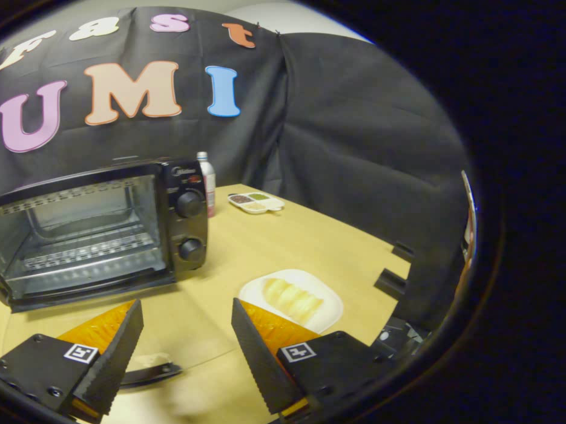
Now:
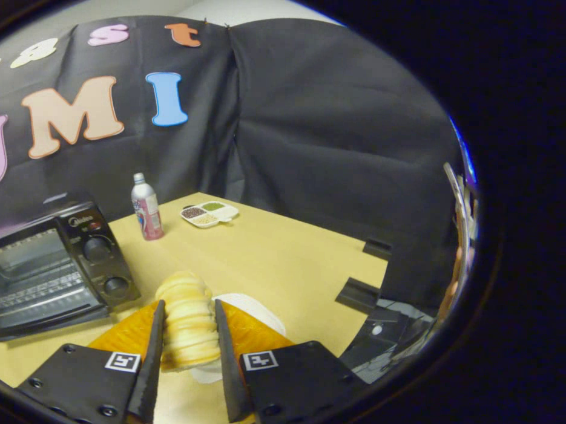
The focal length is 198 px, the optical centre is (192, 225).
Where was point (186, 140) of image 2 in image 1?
[236, 133]
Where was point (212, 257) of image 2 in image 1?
[265, 238]
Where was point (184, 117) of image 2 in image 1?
[237, 111]
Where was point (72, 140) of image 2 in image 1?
[131, 114]
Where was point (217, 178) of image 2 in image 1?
[257, 173]
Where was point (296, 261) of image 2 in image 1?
[338, 250]
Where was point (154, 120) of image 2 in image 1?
[209, 109]
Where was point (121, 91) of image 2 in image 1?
[182, 77]
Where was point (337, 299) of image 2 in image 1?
[375, 284]
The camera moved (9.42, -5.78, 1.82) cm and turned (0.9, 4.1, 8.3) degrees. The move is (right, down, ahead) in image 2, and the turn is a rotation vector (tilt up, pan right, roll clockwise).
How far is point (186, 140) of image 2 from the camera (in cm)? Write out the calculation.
Match in image 1: (236, 133)
Lens distortion: too large to triangulate
Depth ~ 75.1 cm
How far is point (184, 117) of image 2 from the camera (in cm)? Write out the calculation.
Match in image 1: (237, 111)
Lens distortion: too large to triangulate
Depth ~ 70.6 cm
